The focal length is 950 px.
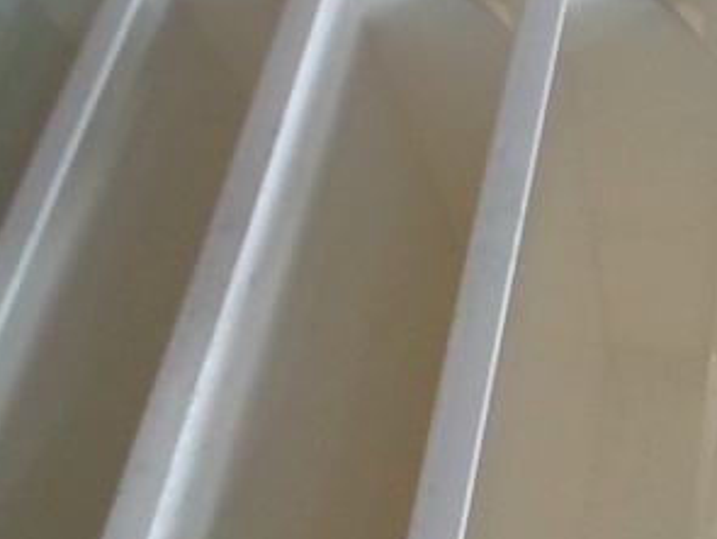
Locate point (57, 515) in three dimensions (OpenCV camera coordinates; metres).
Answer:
(-0.078, 0.064, 0.252)

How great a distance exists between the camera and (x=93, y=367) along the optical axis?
0.875 feet

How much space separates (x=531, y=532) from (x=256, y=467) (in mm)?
69

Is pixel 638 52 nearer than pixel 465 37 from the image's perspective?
Yes

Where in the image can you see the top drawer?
(652, 294)

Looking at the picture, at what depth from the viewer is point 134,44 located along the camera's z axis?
30.0 cm

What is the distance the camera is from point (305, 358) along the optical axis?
0.248m

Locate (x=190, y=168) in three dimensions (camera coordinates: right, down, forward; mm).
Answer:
(-52, -31, 296)

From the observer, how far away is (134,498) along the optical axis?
21.0cm

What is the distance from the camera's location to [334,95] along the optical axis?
0.276 m

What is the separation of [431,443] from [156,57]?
166 millimetres

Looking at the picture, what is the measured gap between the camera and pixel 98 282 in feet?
0.905

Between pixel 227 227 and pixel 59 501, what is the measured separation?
86 millimetres

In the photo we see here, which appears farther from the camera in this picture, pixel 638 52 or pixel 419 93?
pixel 419 93

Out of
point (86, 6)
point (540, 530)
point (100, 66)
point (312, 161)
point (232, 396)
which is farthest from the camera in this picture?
point (86, 6)

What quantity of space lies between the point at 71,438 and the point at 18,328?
1.29 inches

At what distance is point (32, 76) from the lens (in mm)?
329

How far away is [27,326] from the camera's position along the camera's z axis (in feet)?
0.859
